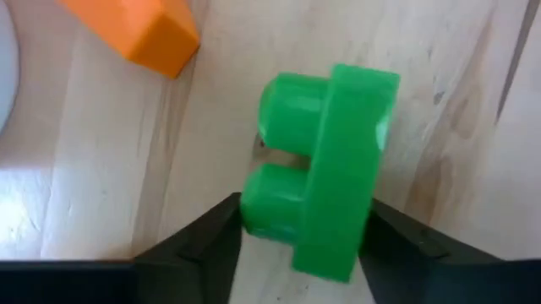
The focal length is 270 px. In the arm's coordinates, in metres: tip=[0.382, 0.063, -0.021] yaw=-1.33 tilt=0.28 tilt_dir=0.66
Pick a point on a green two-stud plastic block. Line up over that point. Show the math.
Green two-stud plastic block: at (325, 169)
Going straight down, the gripper lands at: (298, 202)
Error right in the image ≈ 0.008 m
Error up in the image ≈ 0.020 m
Image right, in the arm's axes = (cos(yaw), sin(yaw)) = (cos(-1.33), sin(-1.33)) = (0.238, -0.971)
Image up, in the arm's axes = (-sin(yaw), cos(yaw)) = (0.971, 0.238)
Move = error right × image right + error up × image up = 0.008 × (0.238, -0.971) + 0.020 × (0.971, 0.238) = (0.021, -0.003) m
Goal = tip + move = (0.382, 0.063) + (0.021, -0.003) = (0.403, 0.060) m
Distance to move = √(0.021² + (-0.003)²) = 0.021 m
Lined up to begin with (within 0.02 m)? 0.021 ≥ 0.02, so no
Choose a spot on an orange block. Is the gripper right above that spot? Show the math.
Orange block: at (134, 30)
Going straight down, the gripper lands at: (298, 202)
Error right in the image ≈ -0.048 m
Error up in the image ≈ 0.059 m
Image right, in the arm's axes = (cos(yaw), sin(yaw)) = (cos(-1.33), sin(-1.33)) = (0.238, -0.971)
Image up, in the arm's axes = (-sin(yaw), cos(yaw)) = (0.971, 0.238)
Move = error right × image right + error up × image up = -0.048 × (0.238, -0.971) + 0.059 × (0.971, 0.238) = (0.046, 0.061) m
Goal = tip + move = (0.382, 0.063) + (0.046, 0.061) = (0.428, 0.124) m
Distance to move = √(0.046² + 0.061²) = 0.076 m
Lined up (within 0.02 m)? 0.076 ≥ 0.02, so no
